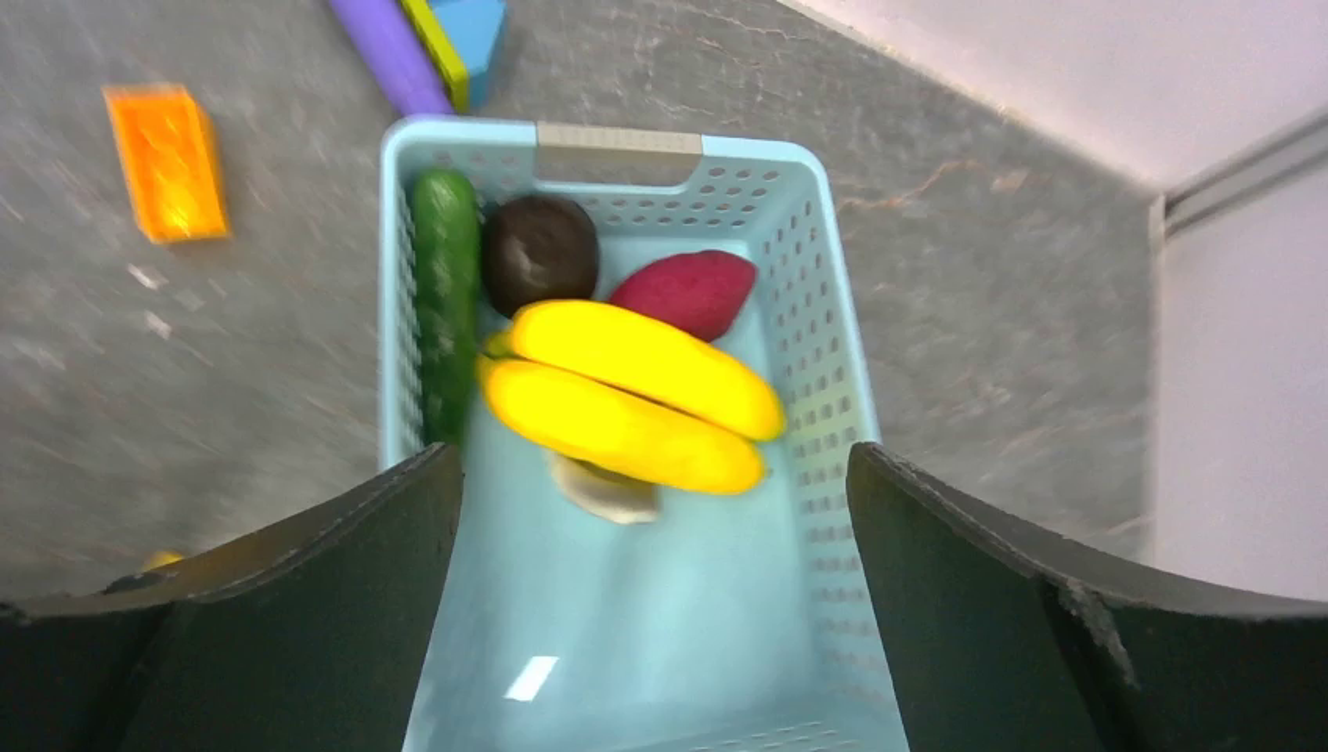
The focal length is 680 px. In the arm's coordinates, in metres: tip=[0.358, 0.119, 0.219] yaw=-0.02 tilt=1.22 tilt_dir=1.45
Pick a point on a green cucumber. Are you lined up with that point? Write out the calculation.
Green cucumber: at (445, 204)
Spot straight below the gripper: (553, 538)
Error right in the picture ≈ -0.063 m
Error up in the picture ≈ 0.139 m
Picture right, in the arm's axes = (cos(yaw), sin(yaw)) = (cos(-0.02), sin(-0.02)) = (1.000, -0.020)
Picture up, in the arm's axes = (-sin(yaw), cos(yaw)) = (0.020, 1.000)
Move = error right · picture right + error up · picture up = -0.063 · (1.000, -0.020) + 0.139 · (0.020, 1.000) = (-0.060, 0.140) m
New position = tip + move = (0.358, 0.119) + (-0.060, 0.140) = (0.298, 0.259) m
Length of the move = √((-0.060)² + 0.140²) = 0.152 m
Lined up (within 0.02 m)? 0.152 ≥ 0.02, so no
